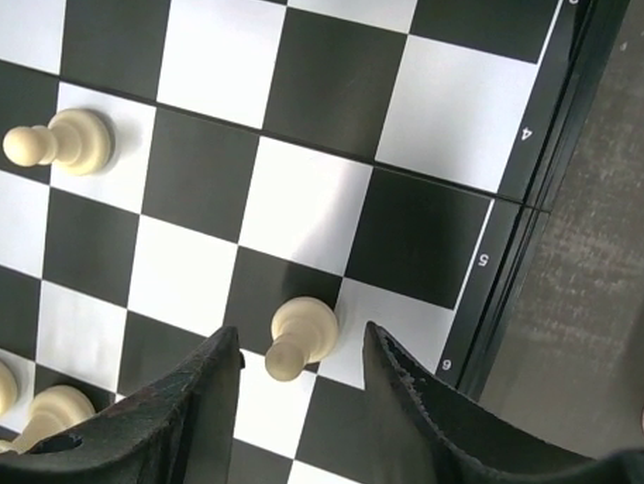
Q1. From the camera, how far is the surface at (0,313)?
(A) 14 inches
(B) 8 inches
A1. B

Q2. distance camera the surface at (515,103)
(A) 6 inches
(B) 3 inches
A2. A

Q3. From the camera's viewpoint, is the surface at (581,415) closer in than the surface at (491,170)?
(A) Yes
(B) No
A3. B

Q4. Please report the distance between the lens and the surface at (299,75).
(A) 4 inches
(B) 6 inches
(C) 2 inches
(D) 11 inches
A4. B

